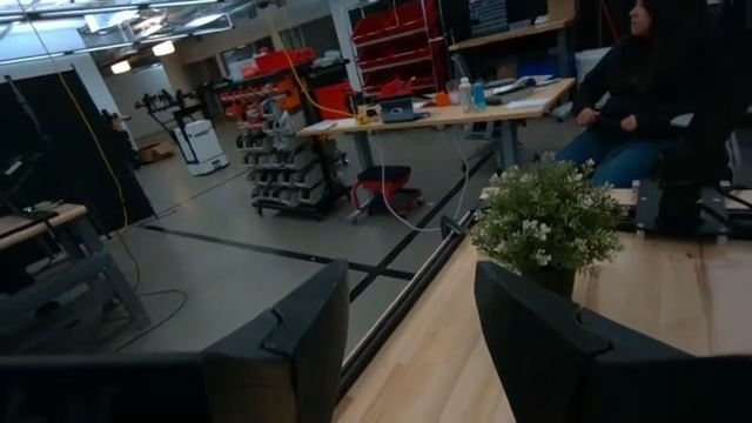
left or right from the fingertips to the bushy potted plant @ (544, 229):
right
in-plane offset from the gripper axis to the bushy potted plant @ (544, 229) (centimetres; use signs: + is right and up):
19.1, -12.0
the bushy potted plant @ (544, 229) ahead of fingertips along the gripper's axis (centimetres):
33.4
